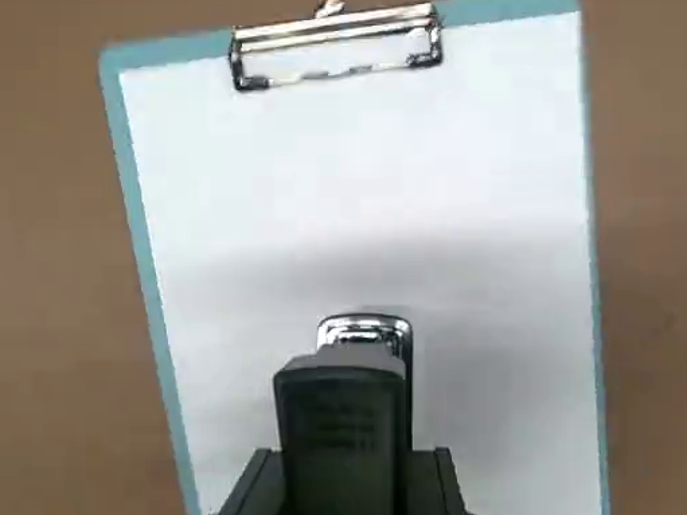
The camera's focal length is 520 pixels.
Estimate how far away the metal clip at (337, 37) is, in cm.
23.3
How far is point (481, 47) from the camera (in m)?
0.235
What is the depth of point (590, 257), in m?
0.252
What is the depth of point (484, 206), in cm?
24.7
